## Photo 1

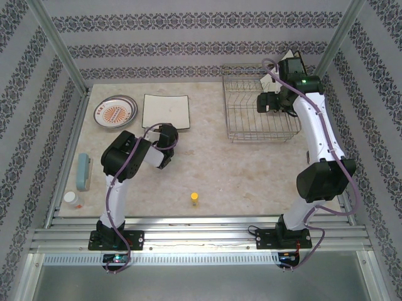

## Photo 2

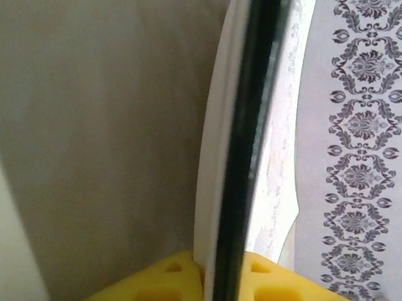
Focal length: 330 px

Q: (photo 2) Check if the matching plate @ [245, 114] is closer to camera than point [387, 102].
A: Yes.
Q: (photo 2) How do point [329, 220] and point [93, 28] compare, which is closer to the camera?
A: Point [93, 28].
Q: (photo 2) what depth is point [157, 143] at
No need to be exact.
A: About 0.10 m.
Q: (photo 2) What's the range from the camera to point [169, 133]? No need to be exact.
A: About 0.11 m.
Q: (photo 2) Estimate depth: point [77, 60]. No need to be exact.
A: About 0.07 m.
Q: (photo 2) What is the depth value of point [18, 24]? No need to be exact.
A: About 0.06 m.
